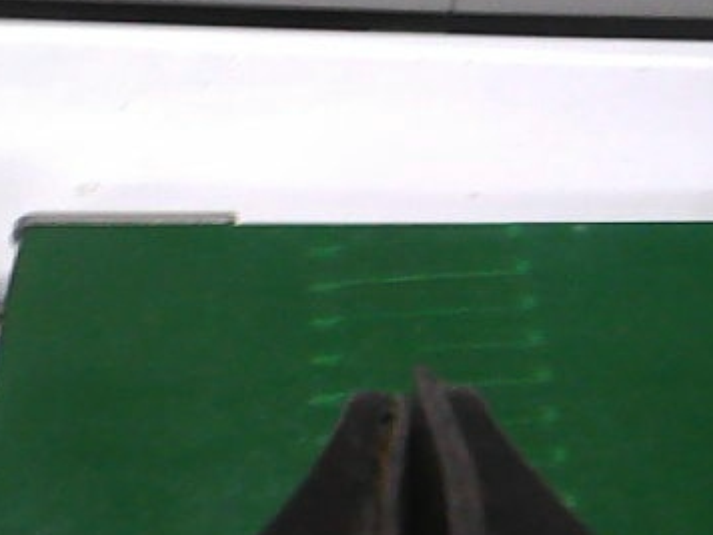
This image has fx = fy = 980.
**Need depth of point (97, 259) from the camera. A rough figure will do.**
353 mm

**I need the actual distance from point (239, 89) to point (97, 259), not the on-screen one. A rough figure will do.**
170 mm

**Find which of point (707, 71) and point (497, 333) lies farther from the camera.**
point (707, 71)

**Find the distance between point (239, 89) and the camera. A rough figure will do.**
495 mm

**Checking: how far is point (473, 227) from my camera right now? A rough figure will do.**
367 mm

**What's the camera depth reading for point (307, 19)? A rough figure will do.**
530 mm

**Find the distance between point (473, 227) and point (307, 19). A rough figure will do.**
214 mm

